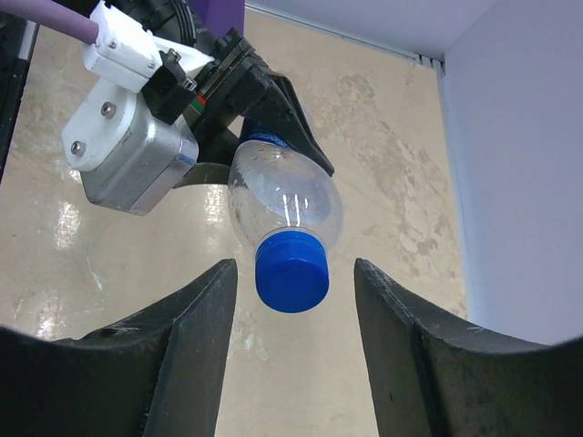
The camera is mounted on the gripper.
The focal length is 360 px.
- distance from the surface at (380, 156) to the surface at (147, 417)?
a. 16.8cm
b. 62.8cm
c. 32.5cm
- b
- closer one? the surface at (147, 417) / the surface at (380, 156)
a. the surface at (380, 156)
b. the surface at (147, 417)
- b
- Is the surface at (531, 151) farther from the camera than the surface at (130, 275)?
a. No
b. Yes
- b
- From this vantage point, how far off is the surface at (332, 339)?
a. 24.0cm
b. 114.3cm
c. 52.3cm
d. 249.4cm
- c
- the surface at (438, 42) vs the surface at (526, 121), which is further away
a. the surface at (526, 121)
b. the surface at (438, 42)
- b
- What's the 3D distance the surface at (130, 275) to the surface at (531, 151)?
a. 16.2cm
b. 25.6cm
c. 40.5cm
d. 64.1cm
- d
